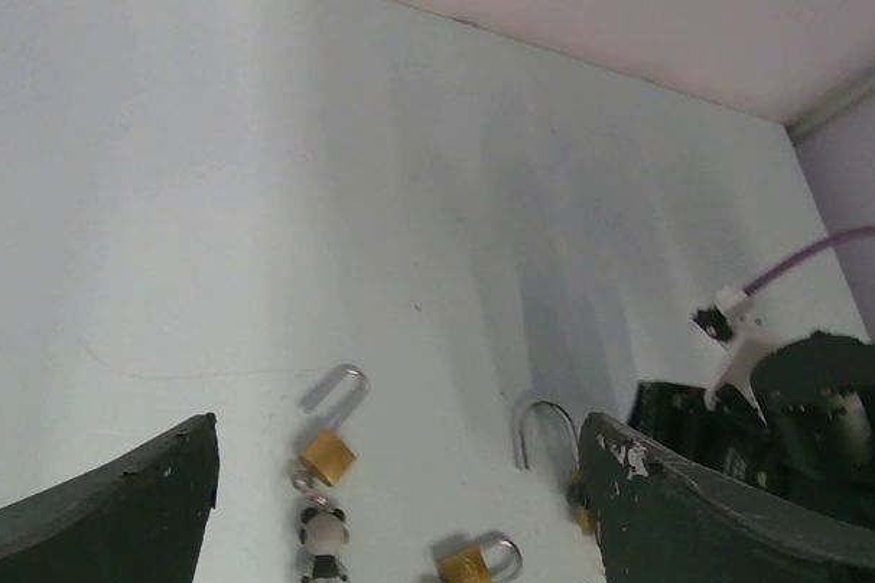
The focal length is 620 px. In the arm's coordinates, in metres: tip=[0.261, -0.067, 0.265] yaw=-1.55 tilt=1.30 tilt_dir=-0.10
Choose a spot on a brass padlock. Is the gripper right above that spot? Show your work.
Brass padlock: at (468, 580)
Going straight down, the gripper lands at: (225, 537)
Gap right in the picture ≈ 0.161 m
Gap up in the picture ≈ -0.022 m
Picture right, in the arm's axes = (cos(yaw), sin(yaw)) = (cos(-1.55), sin(-1.55)) = (0.021, -1.000)
Picture up, in the arm's axes = (-sin(yaw), cos(yaw)) = (1.000, 0.021)
Move = gap right · picture right + gap up · picture up = 0.161 · (0.021, -1.000) + (-0.022) · (1.000, 0.021) = (-0.019, -0.161) m
Target = tip + move = (0.261, -0.067) + (-0.019, -0.161) = (0.242, -0.228) m
Length of the move = √((-0.019)² + (-0.161)²) = 0.162 m
Lined up (within 0.02 m)? 0.162 ≥ 0.02, so no
